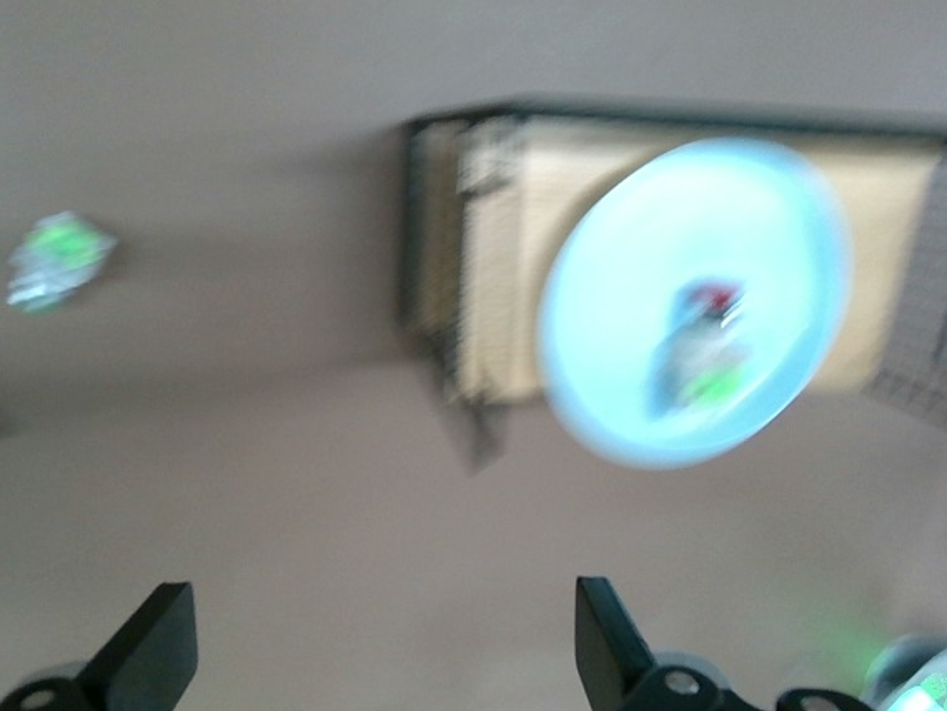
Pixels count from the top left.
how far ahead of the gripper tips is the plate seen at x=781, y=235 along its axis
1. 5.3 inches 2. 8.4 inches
2.
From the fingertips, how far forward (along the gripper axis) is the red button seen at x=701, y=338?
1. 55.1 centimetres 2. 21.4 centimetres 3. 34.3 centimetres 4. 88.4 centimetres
2.
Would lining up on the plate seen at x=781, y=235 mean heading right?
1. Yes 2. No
1.
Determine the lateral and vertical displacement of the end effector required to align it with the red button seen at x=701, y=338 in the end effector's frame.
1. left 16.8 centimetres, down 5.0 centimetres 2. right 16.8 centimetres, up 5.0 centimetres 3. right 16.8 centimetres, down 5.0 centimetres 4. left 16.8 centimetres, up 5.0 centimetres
2.
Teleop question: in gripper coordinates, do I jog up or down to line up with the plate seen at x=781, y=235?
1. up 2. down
1.
